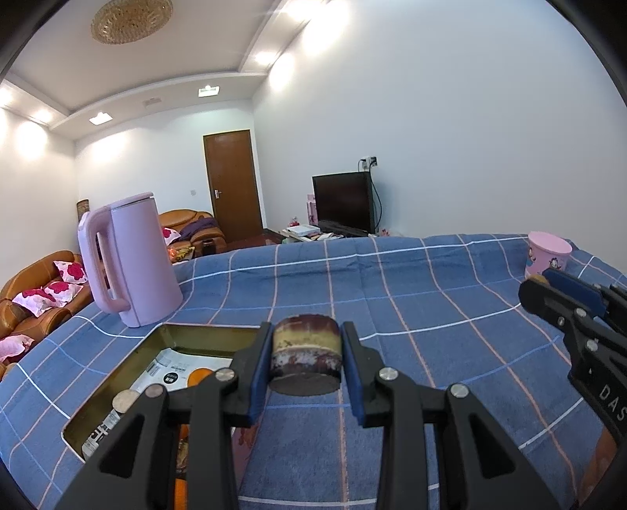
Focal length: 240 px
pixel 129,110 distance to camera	246.2 cm.
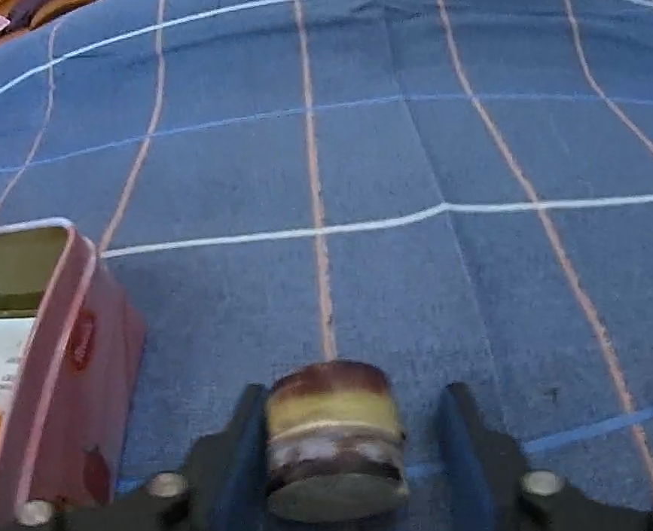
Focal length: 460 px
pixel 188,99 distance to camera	24.9 cm.
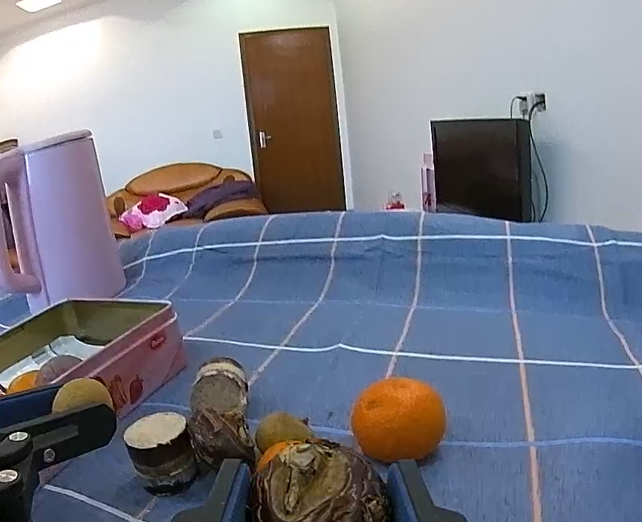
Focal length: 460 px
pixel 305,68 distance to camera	431.4 cm.
